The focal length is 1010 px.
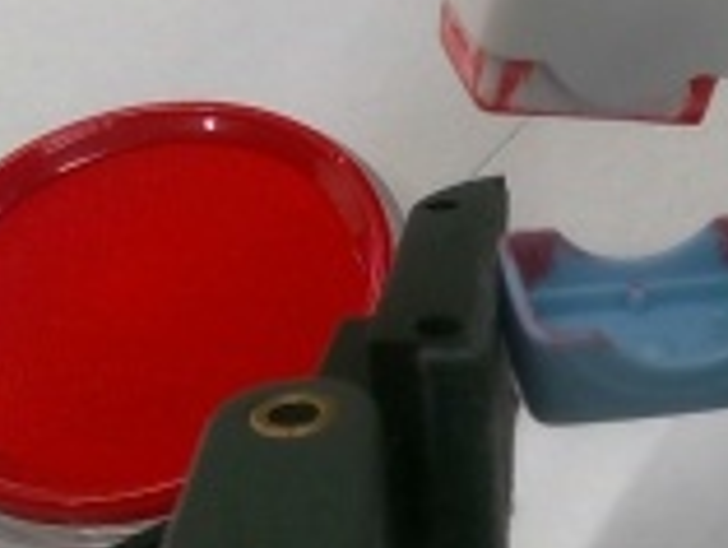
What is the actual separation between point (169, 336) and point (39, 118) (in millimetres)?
72

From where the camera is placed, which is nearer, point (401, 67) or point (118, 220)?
point (118, 220)

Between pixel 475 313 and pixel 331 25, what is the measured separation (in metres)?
0.140

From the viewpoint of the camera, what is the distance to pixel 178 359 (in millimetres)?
151

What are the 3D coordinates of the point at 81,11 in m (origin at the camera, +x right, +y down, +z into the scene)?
(-0.056, -0.053, 0.226)

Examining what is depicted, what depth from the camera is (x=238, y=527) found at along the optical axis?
0.213 feet

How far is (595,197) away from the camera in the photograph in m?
0.173

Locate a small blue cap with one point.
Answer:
(660,318)

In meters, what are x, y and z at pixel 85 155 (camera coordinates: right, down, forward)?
(-0.044, -0.019, 0.178)

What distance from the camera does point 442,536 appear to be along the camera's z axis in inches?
3.10

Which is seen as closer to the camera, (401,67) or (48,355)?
(48,355)

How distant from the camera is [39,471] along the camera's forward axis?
0.142m

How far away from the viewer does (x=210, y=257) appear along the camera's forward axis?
0.531 ft

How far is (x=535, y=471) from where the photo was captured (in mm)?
142

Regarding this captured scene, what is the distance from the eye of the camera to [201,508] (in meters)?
0.067

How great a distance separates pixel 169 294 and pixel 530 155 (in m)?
0.067

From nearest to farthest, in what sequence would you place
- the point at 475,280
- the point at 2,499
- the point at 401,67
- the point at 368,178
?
the point at 475,280 < the point at 2,499 < the point at 368,178 < the point at 401,67

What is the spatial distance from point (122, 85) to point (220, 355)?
79 mm
